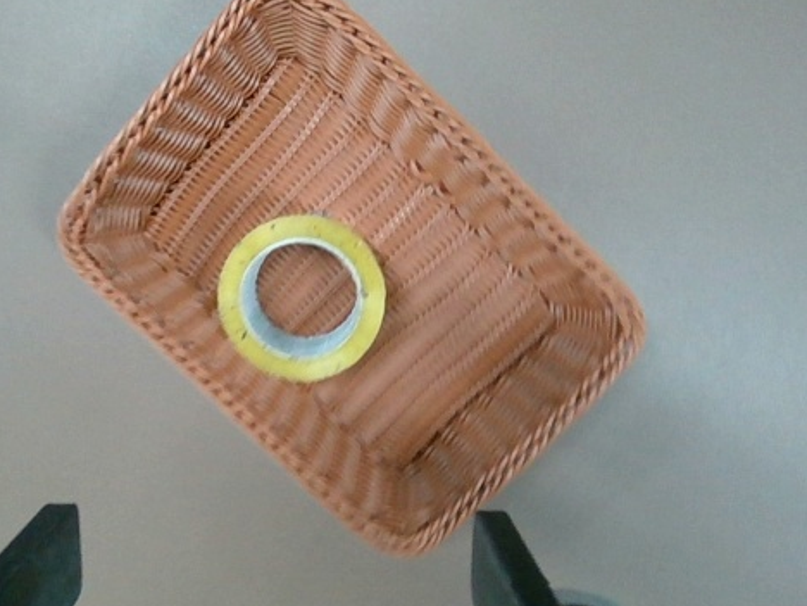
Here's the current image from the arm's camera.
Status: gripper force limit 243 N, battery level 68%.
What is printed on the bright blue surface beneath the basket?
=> The surface beneath the basket is grey rather than bright blue, and no printing is visible on it.
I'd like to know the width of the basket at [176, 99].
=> Around 24.6 centimetres across.
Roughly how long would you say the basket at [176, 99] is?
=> Around 34.5 centimetres, longest side.
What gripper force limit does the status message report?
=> 243 N.
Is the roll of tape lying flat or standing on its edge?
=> Lying flat.
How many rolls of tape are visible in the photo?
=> There is one roll of tape.
